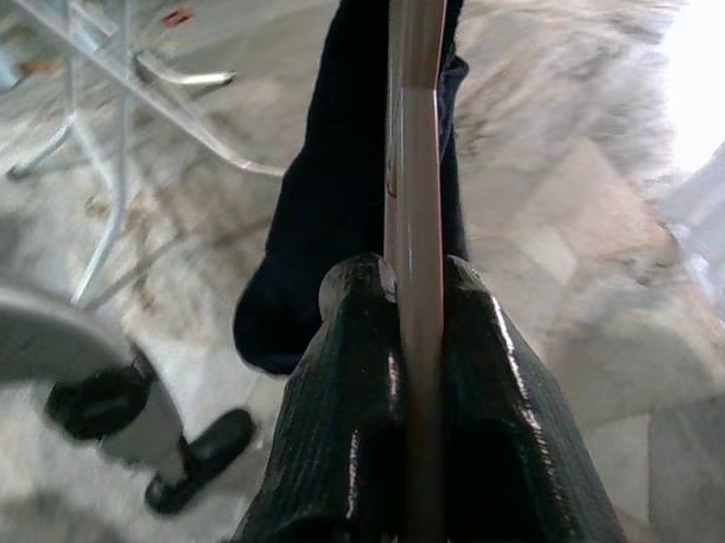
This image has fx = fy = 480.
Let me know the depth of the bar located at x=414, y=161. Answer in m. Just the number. 0.072
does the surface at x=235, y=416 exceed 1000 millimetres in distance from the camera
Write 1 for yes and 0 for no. 0
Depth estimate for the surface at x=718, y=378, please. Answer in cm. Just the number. 79.9
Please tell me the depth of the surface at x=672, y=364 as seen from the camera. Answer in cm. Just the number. 81.8
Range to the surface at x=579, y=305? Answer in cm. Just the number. 89.1
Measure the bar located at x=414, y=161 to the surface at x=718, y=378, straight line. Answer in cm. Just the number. 95.7
